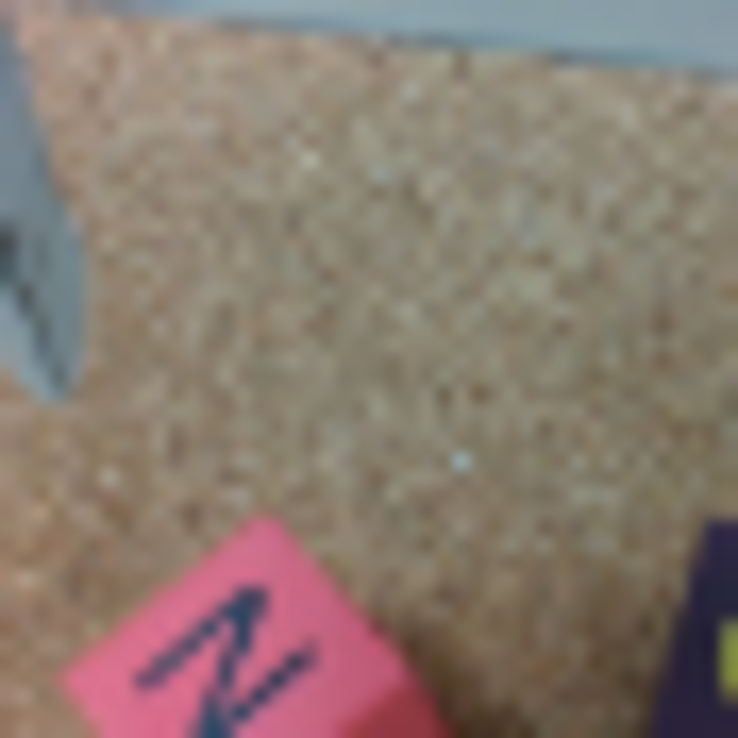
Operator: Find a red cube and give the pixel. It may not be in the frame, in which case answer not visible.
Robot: (226, 696)
